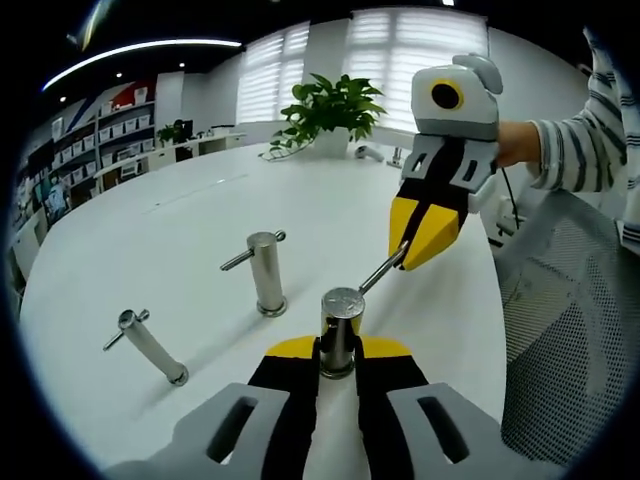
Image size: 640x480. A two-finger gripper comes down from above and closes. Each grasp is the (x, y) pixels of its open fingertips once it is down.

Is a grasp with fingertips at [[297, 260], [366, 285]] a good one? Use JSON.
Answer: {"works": false, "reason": "finger_hits_object"}

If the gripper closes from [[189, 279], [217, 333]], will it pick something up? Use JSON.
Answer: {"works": false, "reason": "misses"}

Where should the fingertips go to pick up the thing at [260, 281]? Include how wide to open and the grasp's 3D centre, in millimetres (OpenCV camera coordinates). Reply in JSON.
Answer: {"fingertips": [[248, 269], [284, 282]], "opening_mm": 32, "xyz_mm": [-49, 22, 145]}

